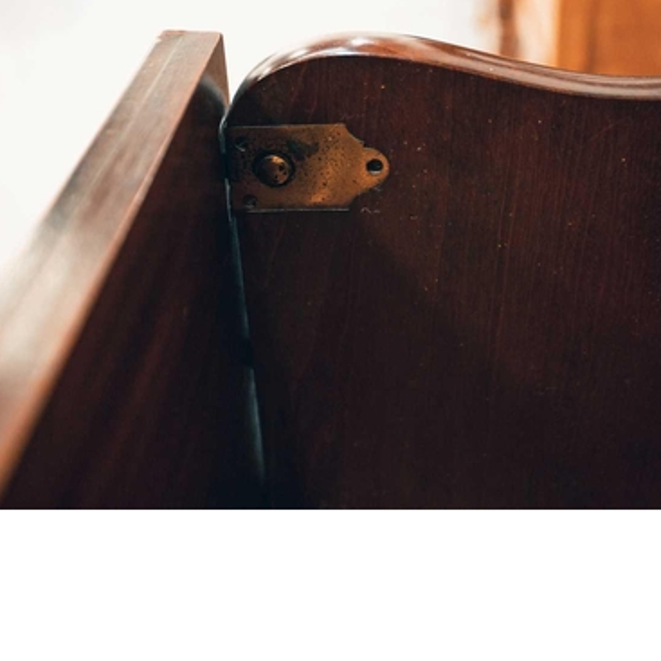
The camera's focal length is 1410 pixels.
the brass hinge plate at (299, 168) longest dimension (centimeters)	5.3
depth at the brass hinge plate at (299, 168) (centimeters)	46.7
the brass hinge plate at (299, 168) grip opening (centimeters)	2.7
